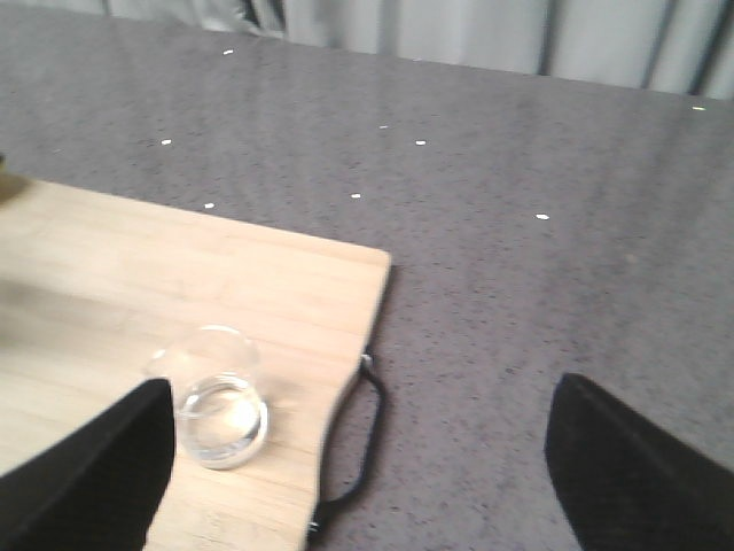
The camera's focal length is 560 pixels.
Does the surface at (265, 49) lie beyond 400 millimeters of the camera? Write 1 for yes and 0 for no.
1
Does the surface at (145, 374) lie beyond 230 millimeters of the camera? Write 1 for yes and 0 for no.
1
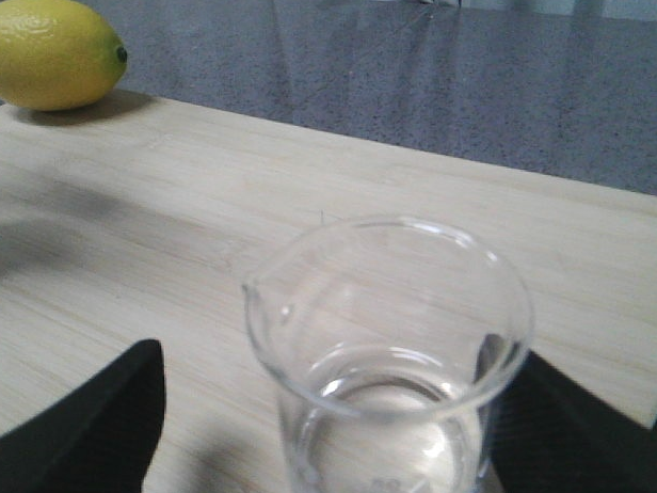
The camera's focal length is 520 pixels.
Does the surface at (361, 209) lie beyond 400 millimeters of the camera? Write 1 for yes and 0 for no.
0
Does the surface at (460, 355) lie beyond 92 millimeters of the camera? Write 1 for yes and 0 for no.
1
